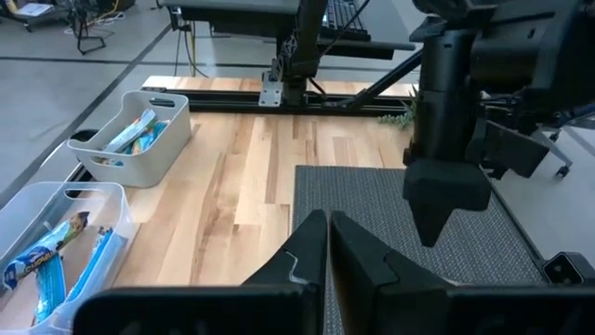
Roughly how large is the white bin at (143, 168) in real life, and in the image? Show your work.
Physical span: about 21.9 cm
Edges: (94, 177), (187, 100)
Apparent span = sqrt((187 - 94)^2 + (177 - 100)^2) = 121 px
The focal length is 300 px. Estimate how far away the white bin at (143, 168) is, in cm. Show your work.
Distance from the camera = focal length * physical span / apparent span = 300 * 21.9 / 121 = 54.3 cm
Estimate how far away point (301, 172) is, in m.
0.567
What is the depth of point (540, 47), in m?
0.189
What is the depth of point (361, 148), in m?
0.630
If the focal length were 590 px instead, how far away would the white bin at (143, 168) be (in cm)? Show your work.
Distance from the camera = focal length * physical span / apparent span = 590 * 21.9 / 121 = 106.8 cm
